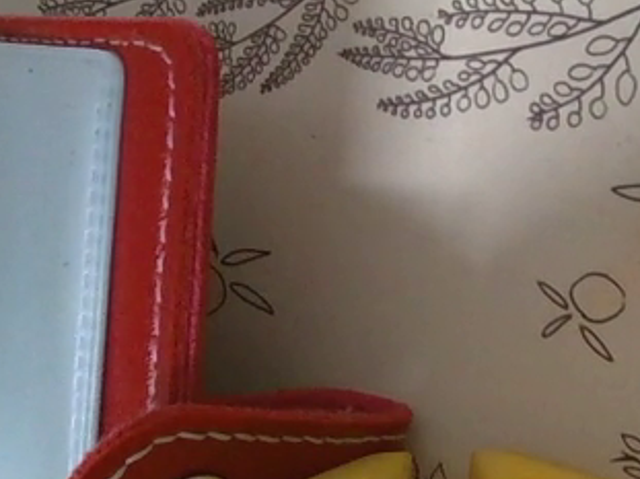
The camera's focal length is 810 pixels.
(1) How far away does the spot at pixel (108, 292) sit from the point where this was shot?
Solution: approx. 85 mm
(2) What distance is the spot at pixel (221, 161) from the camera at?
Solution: approx. 106 mm
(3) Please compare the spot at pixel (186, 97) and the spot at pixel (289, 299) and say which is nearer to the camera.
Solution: the spot at pixel (186, 97)
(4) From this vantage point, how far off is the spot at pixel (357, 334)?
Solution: approx. 100 mm
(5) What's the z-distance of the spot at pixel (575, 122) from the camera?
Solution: approx. 84 mm
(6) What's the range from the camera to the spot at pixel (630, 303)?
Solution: approx. 84 mm
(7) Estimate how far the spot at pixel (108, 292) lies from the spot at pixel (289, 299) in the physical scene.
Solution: approx. 25 mm
